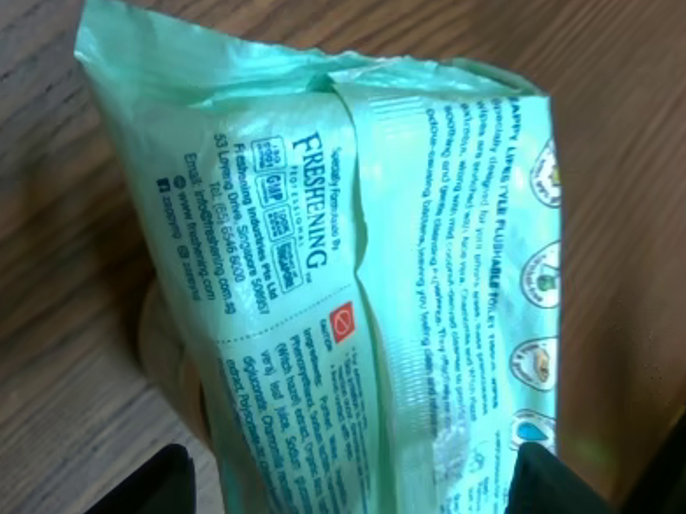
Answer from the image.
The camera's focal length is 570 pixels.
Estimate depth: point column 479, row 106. About 8.7 cm
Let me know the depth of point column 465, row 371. About 9.8 cm
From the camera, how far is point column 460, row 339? About 9.6 cm
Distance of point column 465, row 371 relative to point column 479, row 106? About 4.4 cm
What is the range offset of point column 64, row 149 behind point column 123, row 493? About 8.7 cm
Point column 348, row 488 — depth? About 9.2 cm
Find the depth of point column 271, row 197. About 7.4 cm
